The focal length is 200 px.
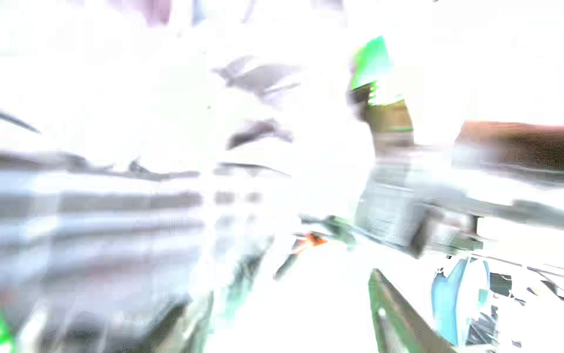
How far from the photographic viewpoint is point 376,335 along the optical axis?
0.282ft

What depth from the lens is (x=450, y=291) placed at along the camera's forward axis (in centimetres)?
61.0

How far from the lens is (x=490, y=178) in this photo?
0.369ft

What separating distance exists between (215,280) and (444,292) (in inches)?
32.26

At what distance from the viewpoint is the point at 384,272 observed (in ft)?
1.286

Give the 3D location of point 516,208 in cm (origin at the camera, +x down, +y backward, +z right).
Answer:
(1.9, -11.7, 13.9)

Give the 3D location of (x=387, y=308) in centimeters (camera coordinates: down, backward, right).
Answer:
(4.9, -7.6, 4.1)

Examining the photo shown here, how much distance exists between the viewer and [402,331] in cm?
6.8

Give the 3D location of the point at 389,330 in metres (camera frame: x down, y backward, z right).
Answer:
(0.060, -0.080, 0.044)

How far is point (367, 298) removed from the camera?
13.61 inches

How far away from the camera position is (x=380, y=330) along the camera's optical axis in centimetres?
8.3

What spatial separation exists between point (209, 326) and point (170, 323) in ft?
0.097

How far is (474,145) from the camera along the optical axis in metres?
0.115

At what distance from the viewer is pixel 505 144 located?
0.113 meters

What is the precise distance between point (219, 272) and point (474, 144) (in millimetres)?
151
